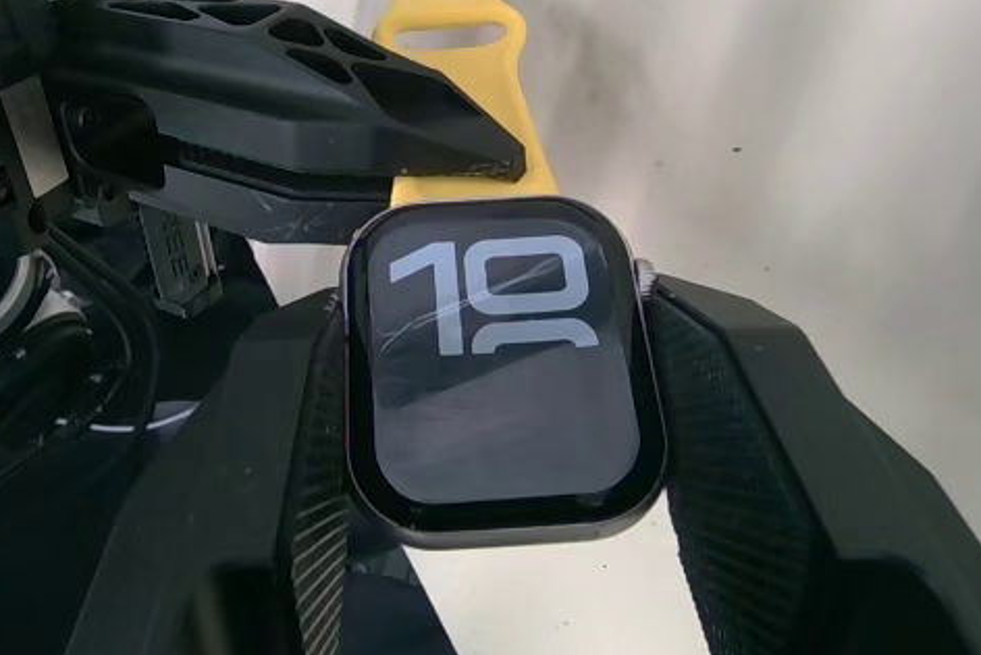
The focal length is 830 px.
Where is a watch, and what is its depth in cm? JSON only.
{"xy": [504, 362], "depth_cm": 9.2}
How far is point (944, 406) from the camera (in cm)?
11.4
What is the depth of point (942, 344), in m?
0.114
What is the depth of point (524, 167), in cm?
12.1
